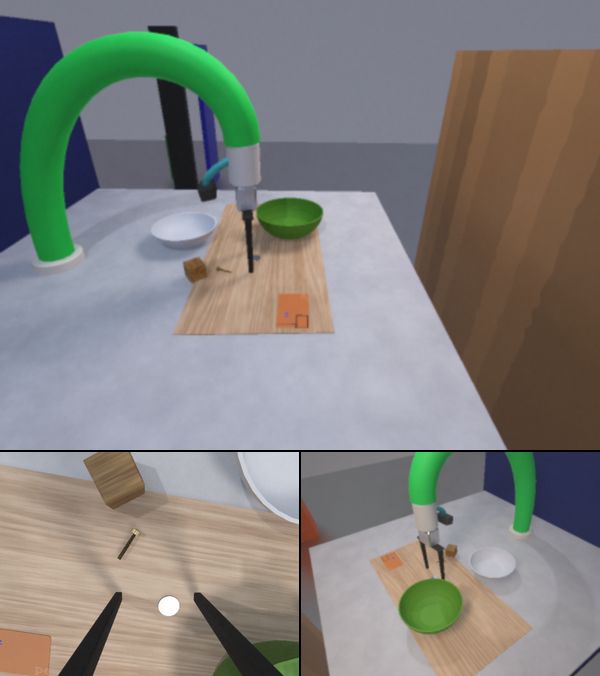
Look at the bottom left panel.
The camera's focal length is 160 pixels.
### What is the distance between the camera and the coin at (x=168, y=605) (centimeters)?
In camera coordinates, the coin at (x=168, y=605) has a depth of 16.7 centimeters.

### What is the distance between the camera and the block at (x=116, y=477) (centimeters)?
In camera coordinates, the block at (x=116, y=477) has a depth of 11.4 centimeters.

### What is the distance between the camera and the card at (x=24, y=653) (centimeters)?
In camera coordinates, the card at (x=24, y=653) has a depth of 17.5 centimeters.

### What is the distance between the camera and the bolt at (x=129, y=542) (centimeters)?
In camera coordinates, the bolt at (x=129, y=542) has a depth of 14.9 centimeters.

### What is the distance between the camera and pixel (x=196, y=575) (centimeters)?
In camera coordinates, pixel (x=196, y=575) has a depth of 16.4 centimeters.

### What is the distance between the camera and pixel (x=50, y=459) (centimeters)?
In camera coordinates, pixel (x=50, y=459) has a depth of 14.1 centimeters.

